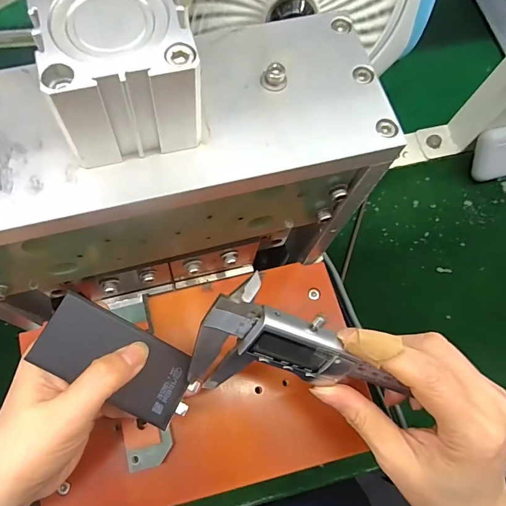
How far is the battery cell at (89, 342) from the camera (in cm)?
21.5
